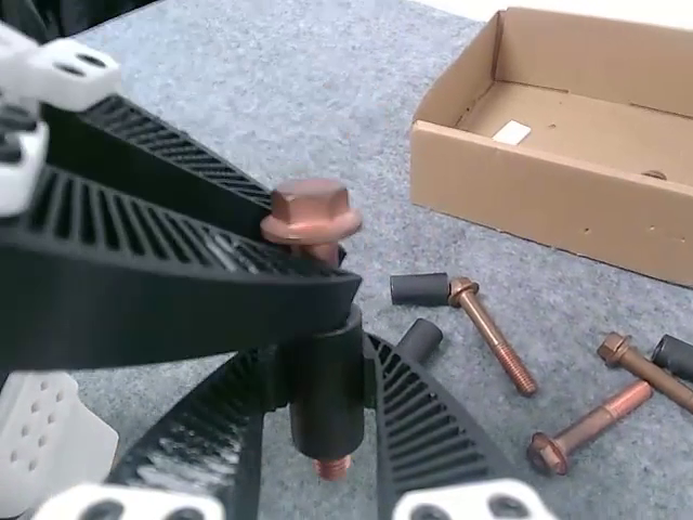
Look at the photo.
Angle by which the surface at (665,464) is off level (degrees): 0
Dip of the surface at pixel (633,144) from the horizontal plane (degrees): 1
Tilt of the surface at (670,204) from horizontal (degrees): 89
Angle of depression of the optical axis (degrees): 49
